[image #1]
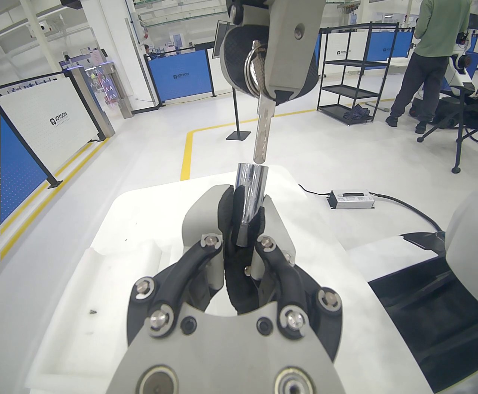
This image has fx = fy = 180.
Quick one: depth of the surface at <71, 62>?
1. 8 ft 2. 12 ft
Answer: 2
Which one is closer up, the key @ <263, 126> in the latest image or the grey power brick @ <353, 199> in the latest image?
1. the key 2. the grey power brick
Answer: 1
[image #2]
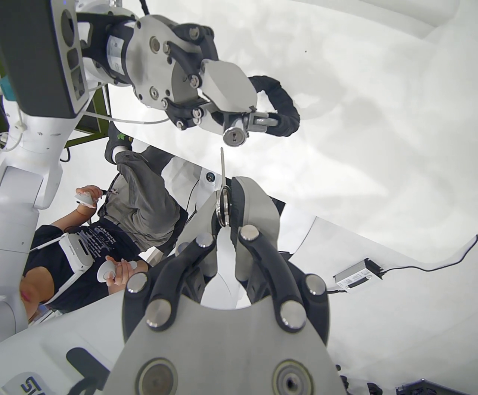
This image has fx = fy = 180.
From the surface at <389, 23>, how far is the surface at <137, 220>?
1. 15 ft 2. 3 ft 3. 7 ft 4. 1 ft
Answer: 2
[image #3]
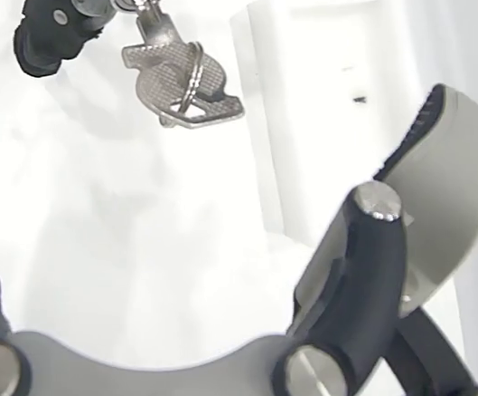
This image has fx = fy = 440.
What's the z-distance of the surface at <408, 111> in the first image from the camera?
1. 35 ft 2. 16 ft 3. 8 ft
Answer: 3
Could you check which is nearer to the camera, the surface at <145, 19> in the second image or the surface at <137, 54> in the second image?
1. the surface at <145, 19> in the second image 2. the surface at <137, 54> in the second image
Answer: 1
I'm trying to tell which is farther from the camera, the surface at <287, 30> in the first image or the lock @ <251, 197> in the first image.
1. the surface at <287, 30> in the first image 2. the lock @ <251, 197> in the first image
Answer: 2
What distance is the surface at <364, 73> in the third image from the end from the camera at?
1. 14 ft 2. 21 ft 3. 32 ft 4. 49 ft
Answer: 1
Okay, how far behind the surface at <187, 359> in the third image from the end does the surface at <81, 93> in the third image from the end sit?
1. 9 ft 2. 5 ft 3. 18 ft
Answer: 1
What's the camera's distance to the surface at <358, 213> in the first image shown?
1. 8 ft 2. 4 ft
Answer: 2
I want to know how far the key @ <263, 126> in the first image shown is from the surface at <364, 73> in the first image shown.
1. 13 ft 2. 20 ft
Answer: 2
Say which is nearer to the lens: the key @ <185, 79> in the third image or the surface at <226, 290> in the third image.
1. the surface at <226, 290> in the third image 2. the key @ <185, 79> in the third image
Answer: 2
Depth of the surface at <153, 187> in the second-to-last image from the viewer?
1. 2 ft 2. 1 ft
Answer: 1
